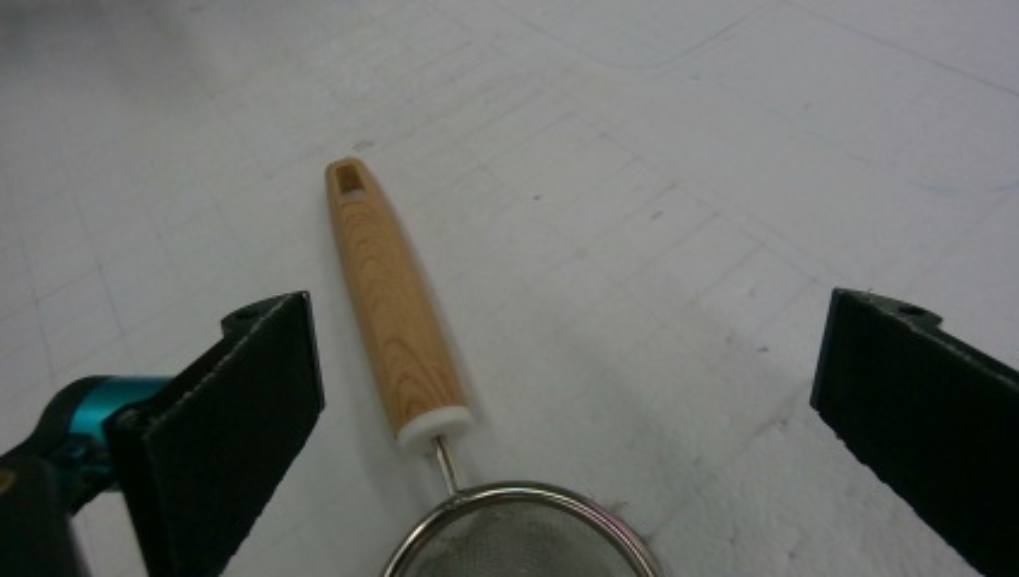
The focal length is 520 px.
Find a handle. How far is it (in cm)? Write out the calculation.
Pixel: (421, 397)
Edges: (357, 313), (426, 290)
Span in pixels = √((426 − 357)² + (313 − 290)²) = 73 px
Physical span ≈ 2.1 cm
Distance = focal length × physical span / span in pixels = 520 × 2.1 / 73 = 15.0 cm
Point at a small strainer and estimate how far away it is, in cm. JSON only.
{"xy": [522, 527], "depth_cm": 13.0}
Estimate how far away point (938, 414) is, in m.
0.070
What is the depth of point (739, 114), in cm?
20.9
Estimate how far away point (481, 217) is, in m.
0.191
